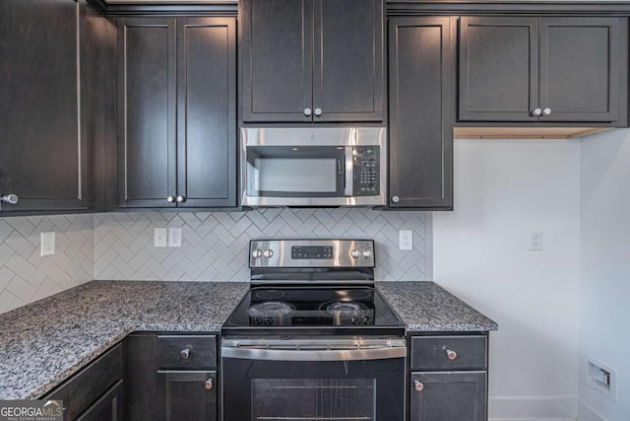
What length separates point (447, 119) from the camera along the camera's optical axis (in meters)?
1.62

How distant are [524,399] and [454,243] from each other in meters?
1.11

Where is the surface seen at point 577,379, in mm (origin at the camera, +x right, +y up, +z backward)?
(1683, -1080, -2002)

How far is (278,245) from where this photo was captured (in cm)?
191

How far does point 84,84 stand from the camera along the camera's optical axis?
145cm

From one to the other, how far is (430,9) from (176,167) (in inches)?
61.4

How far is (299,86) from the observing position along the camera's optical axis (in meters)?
1.58

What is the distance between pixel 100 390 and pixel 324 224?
1.31 meters

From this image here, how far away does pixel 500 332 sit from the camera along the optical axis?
201 centimetres

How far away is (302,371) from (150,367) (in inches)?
24.7

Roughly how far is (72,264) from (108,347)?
94cm

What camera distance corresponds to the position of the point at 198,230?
198 cm

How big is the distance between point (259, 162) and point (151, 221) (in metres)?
0.91

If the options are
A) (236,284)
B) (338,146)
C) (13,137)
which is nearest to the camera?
(13,137)

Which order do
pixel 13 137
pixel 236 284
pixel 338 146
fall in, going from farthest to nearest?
1. pixel 236 284
2. pixel 338 146
3. pixel 13 137

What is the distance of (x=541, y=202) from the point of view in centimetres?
197

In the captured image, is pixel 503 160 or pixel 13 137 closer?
pixel 13 137

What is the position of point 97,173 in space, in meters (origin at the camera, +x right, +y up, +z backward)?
(-1.10, 0.19, -1.59)

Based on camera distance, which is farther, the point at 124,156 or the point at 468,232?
the point at 468,232

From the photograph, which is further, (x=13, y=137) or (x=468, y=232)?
(x=468, y=232)

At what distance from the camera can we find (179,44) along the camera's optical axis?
1.63 metres

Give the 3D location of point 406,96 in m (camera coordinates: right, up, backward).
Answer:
(0.47, 0.59, -1.62)

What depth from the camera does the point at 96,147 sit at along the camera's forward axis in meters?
1.58
